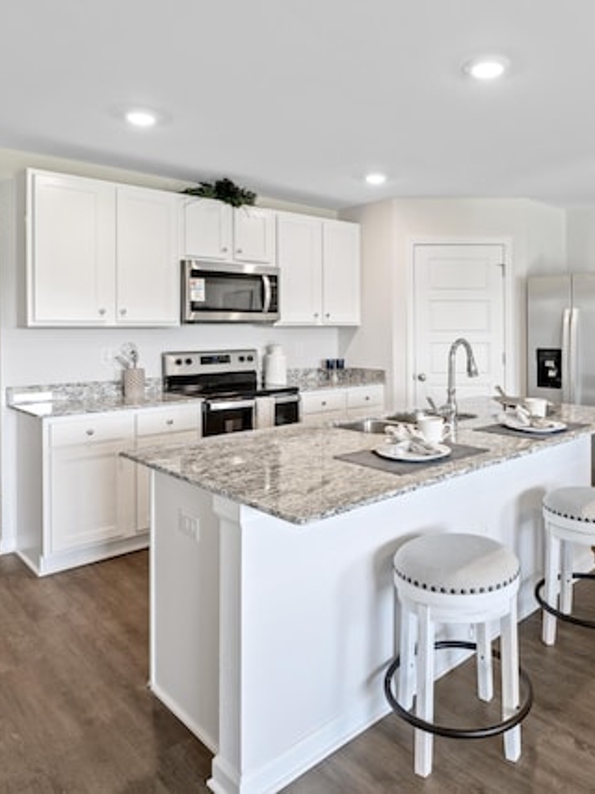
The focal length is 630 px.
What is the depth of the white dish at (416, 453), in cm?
209.4
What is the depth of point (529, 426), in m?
2.635
